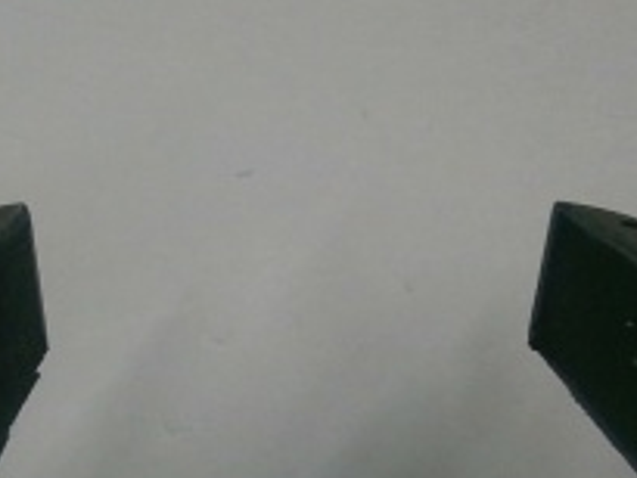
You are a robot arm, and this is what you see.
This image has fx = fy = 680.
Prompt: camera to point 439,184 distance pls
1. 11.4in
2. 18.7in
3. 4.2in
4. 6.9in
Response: 4

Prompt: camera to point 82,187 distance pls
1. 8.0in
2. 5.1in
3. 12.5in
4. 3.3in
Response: 1

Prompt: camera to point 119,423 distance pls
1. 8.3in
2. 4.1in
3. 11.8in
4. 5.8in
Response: 4

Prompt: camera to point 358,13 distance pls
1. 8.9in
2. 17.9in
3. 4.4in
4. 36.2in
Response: 1

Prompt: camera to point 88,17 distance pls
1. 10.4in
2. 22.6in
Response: 1

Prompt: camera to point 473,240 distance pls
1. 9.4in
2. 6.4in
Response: 2

